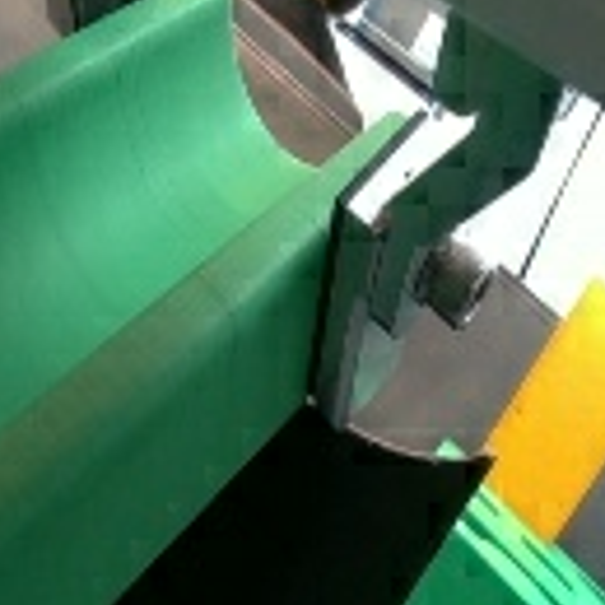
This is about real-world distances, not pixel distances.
The spot at (309, 444) and the spot at (67, 337) are 57 millimetres apart.
Seen from the camera, of the spot at (356, 165) and the spot at (369, 602) the further one is the spot at (369, 602).
Looking at the spot at (309, 444) and the spot at (67, 337), the one further back is the spot at (309, 444).
Seen from the camera, the spot at (481, 104) lies at a depth of 98 millimetres.
In this image, the depth of the spot at (472, 272) is roughly 108 millimetres.
A string stretched from the spot at (356, 165) to the spot at (481, 104) would measure 23 millimetres.
Relative to the camera, the spot at (179, 332) sits at a depth of 94 millimetres.
Taking depth into account, the spot at (369, 602) and the spot at (179, 332) are 72 millimetres apart.
